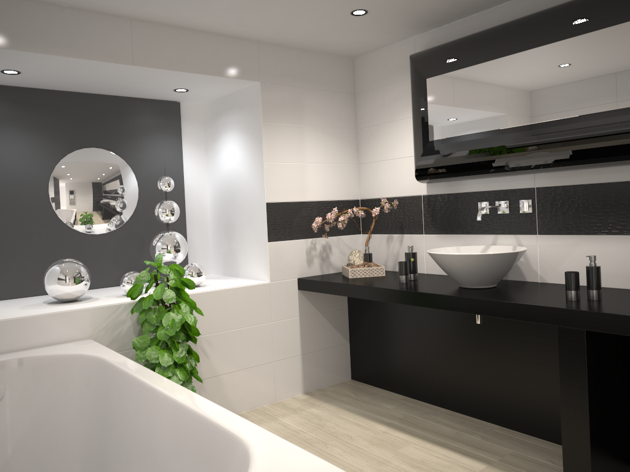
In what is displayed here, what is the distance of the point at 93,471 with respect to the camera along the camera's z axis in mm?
2572

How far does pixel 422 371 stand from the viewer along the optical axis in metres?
3.68

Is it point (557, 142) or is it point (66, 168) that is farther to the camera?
point (66, 168)

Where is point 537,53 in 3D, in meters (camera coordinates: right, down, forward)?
(1.17, -0.87, 2.87)

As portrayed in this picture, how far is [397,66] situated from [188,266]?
2072 mm

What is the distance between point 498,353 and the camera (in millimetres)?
3219

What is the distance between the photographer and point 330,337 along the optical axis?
4143 mm

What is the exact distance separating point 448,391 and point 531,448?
27.1 inches

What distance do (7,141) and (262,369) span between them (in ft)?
7.42

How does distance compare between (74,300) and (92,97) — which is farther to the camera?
(92,97)

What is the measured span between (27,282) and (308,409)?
2.05 metres

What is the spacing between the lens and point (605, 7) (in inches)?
103

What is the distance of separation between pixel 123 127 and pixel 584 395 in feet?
11.1

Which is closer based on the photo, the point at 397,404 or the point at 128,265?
the point at 397,404

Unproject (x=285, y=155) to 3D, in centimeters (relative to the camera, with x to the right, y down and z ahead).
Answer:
(-21, -45, 392)

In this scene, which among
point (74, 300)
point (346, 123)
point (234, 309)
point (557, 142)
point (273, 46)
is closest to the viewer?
point (557, 142)

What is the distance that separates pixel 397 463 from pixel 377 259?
1.71m

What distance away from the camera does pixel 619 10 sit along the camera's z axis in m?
2.55

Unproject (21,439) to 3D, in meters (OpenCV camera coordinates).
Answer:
(-1.43, 1.08, 2.66)

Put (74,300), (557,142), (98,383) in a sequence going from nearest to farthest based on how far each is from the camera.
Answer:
(98,383) < (557,142) < (74,300)

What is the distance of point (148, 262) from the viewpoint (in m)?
3.02

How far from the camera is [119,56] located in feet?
10.5

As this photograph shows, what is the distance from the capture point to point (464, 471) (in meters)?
2.71
